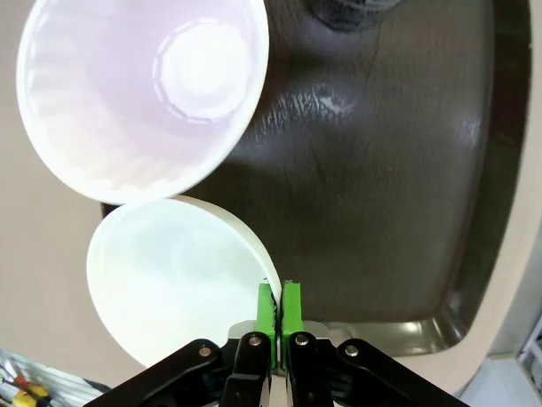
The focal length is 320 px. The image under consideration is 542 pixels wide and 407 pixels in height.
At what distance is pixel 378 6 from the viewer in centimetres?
11.1

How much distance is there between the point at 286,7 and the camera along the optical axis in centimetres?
17.1

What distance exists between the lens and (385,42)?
0.571ft

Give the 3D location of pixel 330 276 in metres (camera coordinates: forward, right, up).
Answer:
(0.233, 0.045, -0.054)

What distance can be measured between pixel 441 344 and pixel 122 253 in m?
0.256

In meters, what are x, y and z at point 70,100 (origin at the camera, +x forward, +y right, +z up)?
(0.115, -0.086, 0.045)

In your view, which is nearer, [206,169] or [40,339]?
[206,169]

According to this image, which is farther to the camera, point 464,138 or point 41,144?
point 464,138

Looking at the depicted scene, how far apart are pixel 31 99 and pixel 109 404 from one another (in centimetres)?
11.0

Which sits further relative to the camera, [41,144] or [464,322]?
[464,322]

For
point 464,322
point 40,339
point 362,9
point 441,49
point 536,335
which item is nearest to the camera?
point 362,9

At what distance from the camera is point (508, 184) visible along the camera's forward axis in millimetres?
184

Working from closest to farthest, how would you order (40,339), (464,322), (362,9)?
(362,9), (464,322), (40,339)

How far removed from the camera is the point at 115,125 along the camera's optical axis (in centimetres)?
13.9

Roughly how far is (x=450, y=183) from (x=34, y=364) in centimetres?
84.6

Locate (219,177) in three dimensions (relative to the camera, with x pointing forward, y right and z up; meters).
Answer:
(0.211, -0.034, 0.017)

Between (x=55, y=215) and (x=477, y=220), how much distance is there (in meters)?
0.342

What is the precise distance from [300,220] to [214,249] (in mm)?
69

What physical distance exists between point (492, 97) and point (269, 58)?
155 mm

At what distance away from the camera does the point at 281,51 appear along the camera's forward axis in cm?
18.1

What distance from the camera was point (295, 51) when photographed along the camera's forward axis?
18.0 centimetres

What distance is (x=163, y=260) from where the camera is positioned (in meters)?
0.176

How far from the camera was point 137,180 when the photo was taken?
4.32 inches
